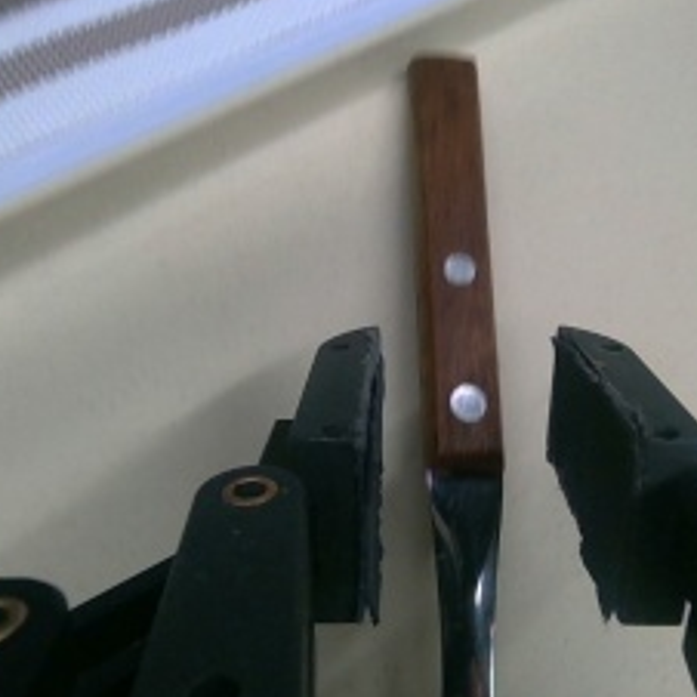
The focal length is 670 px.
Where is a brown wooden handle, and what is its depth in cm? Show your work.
Position in the image: (457, 328)
Edges: (420, 269), (488, 264)
Span in the image = sqrt((488 - 420)**2 + (269 - 264)**2) = 68 px
Real span ~ 1.3 cm
Depth = focal length * real span / span in the image = 670 * 1.3 / 68 = 12.8 cm
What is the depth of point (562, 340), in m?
0.098
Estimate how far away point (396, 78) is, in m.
0.162
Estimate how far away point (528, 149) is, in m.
0.163
